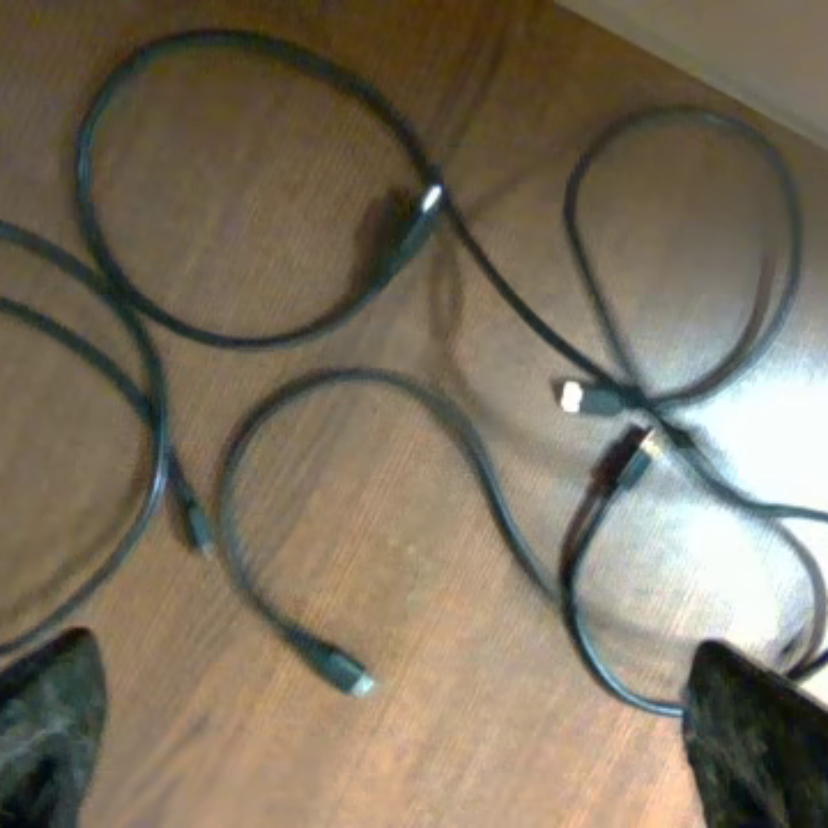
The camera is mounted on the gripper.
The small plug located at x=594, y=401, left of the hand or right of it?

Right

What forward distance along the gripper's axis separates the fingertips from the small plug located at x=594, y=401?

25.7 centimeters

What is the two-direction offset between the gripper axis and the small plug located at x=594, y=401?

9.1 centimeters right and 7.4 centimeters down

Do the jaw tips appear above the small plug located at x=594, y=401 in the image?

No

